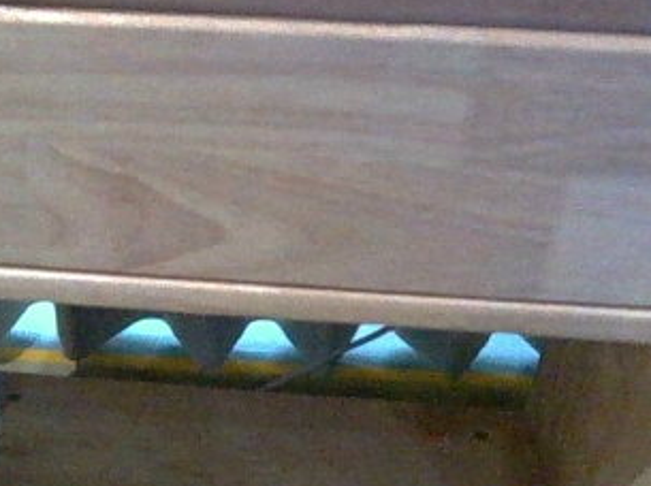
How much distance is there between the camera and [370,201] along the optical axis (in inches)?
15.35

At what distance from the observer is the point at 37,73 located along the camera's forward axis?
1.170 ft

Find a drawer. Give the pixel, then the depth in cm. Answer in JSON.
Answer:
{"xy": [218, 148], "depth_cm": 37.6}

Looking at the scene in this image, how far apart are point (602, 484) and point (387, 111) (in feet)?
1.326

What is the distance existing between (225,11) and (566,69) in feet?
0.462

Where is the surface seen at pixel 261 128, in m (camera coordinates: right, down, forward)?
(-0.028, -0.050, 0.371)

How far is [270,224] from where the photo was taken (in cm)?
39.7

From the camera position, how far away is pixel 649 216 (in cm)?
39.4

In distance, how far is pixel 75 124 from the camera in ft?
1.214

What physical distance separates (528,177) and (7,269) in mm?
254

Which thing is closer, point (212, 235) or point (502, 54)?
point (502, 54)

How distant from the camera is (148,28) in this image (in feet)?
1.126

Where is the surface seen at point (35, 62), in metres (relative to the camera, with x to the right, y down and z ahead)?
(-0.124, -0.077, 0.353)

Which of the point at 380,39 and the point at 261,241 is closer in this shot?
the point at 380,39

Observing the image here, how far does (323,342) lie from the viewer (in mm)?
895

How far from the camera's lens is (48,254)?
0.409 meters

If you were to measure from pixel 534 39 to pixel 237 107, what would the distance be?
125mm
